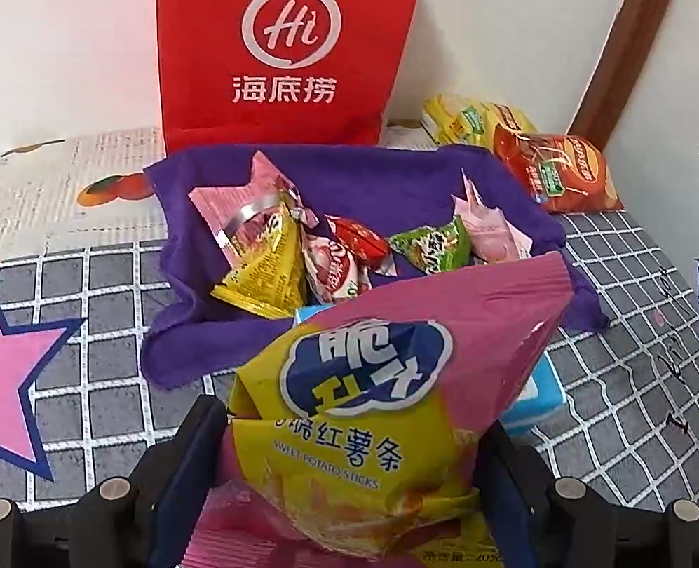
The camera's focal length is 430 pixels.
Along the camera's viewing axis, the spot at pixel (408, 428) is 9 cm out.
Along the camera's viewing axis, the spot at pixel (459, 150) is 45 cm out.
Along the camera's viewing axis, the red pack located at (349, 254) is 32 cm out.
